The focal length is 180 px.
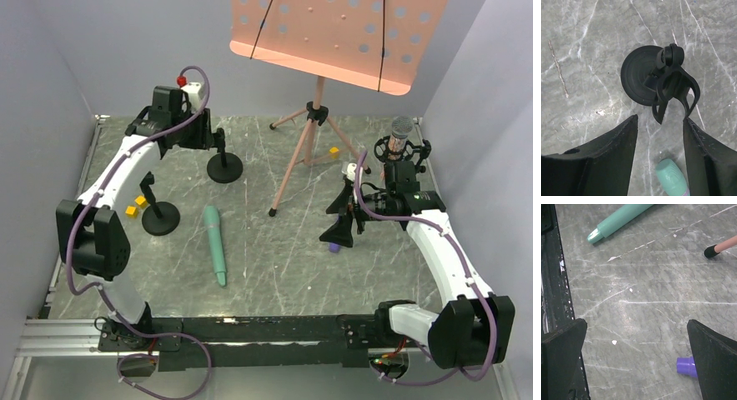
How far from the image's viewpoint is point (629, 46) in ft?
1.131

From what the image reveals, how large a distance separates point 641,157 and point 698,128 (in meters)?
0.254

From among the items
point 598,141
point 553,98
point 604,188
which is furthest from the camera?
point 553,98

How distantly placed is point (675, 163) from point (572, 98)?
0.753 feet

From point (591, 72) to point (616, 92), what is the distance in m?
0.058

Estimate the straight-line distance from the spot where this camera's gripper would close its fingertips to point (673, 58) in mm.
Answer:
56

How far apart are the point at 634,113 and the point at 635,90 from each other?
4.6 cm

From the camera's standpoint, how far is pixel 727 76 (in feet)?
1.143

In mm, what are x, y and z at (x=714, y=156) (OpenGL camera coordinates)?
(29, -23, -65)

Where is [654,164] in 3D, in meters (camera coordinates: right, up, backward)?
(0.032, -0.131, -0.345)

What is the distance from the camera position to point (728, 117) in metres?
0.348

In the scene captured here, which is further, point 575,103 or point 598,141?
point 575,103

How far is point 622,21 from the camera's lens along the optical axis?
0.344m

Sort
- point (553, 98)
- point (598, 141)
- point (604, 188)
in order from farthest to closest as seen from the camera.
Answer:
point (553, 98) > point (598, 141) > point (604, 188)

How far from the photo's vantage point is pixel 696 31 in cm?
34.7

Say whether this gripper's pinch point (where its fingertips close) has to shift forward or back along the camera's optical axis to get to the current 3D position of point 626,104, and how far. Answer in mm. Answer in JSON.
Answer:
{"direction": "forward", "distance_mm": 196}

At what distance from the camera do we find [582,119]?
0.342 m

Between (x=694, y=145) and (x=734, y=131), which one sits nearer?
(x=694, y=145)

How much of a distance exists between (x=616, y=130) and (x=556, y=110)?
0.870 ft

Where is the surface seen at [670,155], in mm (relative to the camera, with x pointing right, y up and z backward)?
(64, -115, -345)

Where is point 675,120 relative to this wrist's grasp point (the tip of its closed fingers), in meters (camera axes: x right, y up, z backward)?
(0.054, -0.026, -0.198)

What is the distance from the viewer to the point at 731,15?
349 mm

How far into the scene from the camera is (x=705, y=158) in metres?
0.063

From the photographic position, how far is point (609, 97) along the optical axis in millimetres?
343

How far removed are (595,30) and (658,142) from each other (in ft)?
0.799

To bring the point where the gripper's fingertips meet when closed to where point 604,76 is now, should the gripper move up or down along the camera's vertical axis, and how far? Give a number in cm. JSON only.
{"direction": "up", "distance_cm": 5.8}
